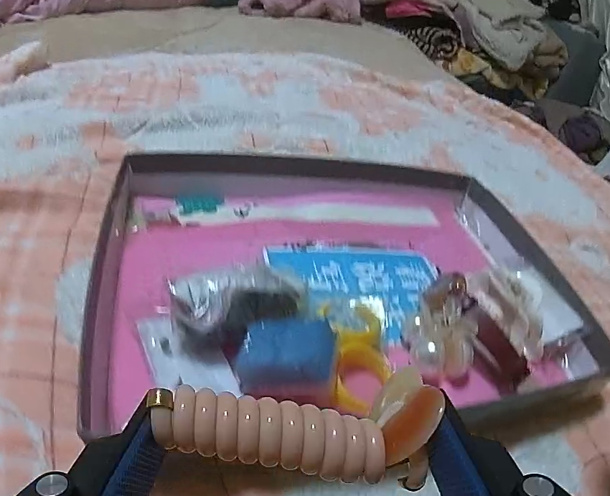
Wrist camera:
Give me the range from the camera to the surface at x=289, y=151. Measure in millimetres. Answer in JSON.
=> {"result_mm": 439}
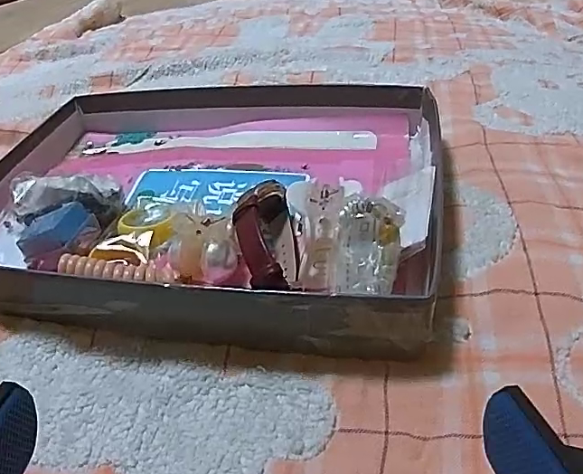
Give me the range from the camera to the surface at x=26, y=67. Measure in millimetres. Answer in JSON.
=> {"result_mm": 704}
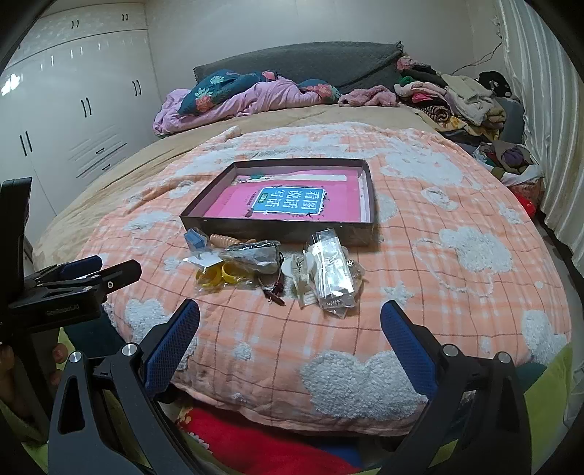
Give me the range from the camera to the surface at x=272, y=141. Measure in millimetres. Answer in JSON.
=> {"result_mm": 726}
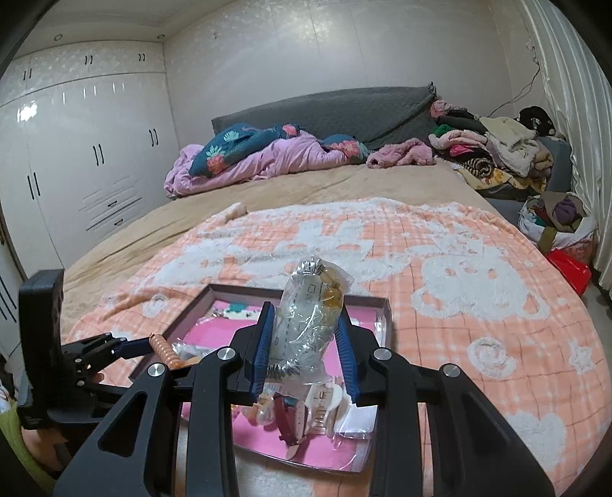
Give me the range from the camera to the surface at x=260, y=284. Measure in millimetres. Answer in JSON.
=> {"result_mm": 437}
